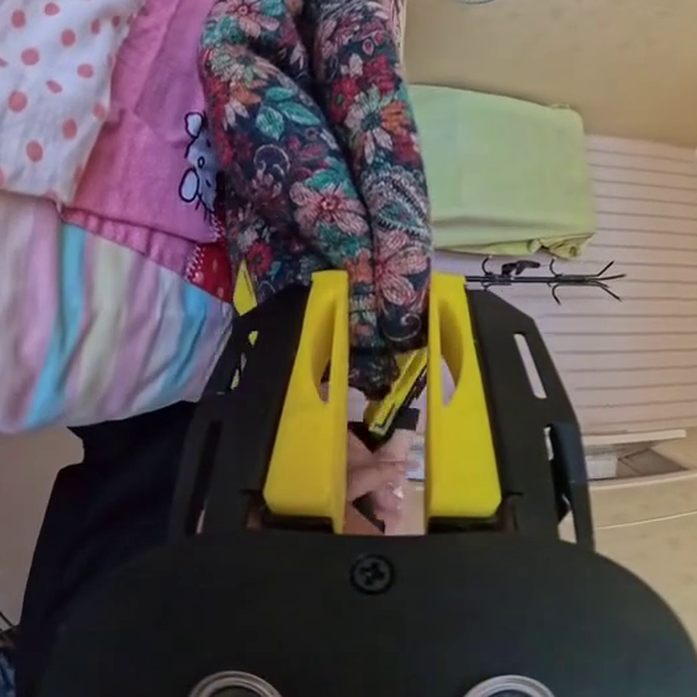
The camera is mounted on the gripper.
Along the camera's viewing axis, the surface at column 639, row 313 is 211 cm out.
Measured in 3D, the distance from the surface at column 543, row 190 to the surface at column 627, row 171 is 92 cm.
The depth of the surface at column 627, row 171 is 205 cm.
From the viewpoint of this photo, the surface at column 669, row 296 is 204 cm away.
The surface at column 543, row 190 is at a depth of 195 cm.
